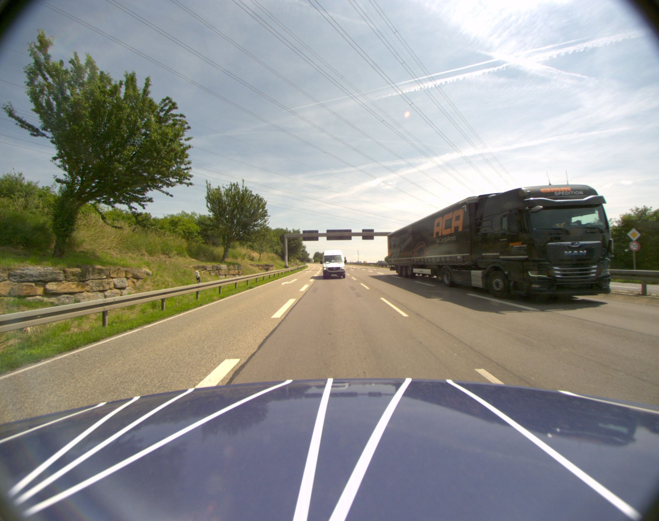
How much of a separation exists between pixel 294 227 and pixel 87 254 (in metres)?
46.2

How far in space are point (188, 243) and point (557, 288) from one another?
22.7 m

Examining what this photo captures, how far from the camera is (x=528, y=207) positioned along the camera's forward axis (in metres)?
6.93

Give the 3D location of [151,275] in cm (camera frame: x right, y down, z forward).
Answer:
(-885, 60, 1145)

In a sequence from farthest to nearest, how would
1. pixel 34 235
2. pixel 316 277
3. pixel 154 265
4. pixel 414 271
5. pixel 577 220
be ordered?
pixel 316 277, pixel 414 271, pixel 154 265, pixel 34 235, pixel 577 220

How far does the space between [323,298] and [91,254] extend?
33.9ft

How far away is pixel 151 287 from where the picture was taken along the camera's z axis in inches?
422

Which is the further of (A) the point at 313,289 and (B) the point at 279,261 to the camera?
(B) the point at 279,261

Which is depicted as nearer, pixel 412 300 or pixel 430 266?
pixel 412 300

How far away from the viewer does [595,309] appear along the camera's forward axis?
662 cm

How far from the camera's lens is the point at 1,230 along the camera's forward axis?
754 centimetres

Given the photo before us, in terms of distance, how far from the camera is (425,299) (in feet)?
30.4

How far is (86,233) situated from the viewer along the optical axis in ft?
34.9

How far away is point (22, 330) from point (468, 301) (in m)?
11.6

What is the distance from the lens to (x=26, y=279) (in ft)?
19.9

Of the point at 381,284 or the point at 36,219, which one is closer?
the point at 36,219

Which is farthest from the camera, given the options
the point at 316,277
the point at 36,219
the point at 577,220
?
the point at 316,277

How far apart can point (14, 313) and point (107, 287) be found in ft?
7.36

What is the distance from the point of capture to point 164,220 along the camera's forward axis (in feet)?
61.4

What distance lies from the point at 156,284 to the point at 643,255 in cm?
5348

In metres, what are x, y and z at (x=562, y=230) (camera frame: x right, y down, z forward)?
(6.77, -0.95, 6.76)

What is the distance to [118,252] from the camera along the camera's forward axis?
1151 centimetres

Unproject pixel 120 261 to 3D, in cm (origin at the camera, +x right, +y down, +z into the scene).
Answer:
(-1011, -9, 1111)
